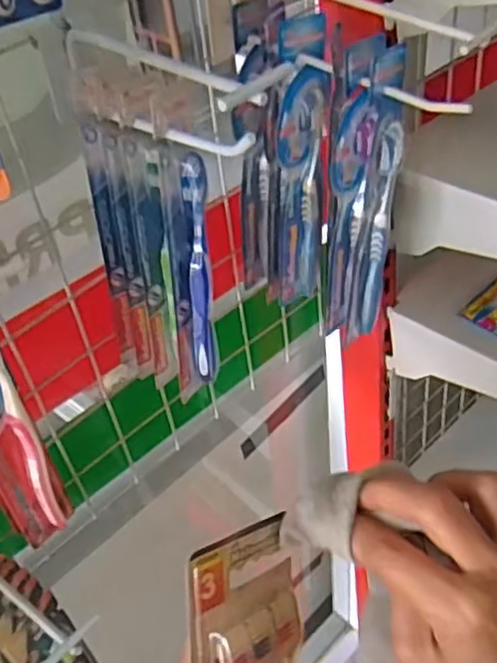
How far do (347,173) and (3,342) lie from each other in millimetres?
279

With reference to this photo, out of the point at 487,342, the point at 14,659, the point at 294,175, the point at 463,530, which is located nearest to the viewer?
the point at 463,530

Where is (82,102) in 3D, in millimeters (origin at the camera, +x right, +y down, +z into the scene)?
(-101, -138, 459)

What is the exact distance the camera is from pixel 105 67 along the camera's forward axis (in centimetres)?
44.9

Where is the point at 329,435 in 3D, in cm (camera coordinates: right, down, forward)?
(13.1, 16.8, 108.9)

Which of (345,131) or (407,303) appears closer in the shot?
(345,131)

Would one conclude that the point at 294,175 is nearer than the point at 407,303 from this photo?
Yes

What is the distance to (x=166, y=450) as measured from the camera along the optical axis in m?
0.719

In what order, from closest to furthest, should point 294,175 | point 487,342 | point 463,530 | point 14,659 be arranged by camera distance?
point 463,530
point 14,659
point 294,175
point 487,342

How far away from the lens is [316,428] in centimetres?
110.4

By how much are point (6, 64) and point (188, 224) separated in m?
0.136

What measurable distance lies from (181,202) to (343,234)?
0.160m

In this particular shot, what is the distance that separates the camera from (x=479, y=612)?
250mm

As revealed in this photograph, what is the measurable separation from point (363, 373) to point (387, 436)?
114mm

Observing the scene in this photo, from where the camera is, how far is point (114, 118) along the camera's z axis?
44.5 centimetres

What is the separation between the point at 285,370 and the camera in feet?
3.333

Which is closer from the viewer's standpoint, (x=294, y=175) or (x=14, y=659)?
(x=14, y=659)

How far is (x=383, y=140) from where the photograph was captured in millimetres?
502

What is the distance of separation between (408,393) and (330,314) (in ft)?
1.242

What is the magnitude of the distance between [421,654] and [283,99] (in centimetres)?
40.4

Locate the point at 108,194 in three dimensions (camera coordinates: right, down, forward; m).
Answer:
(-0.092, -0.089, 0.485)

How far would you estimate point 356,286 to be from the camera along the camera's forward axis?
58.9 centimetres

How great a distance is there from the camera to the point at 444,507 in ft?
0.869
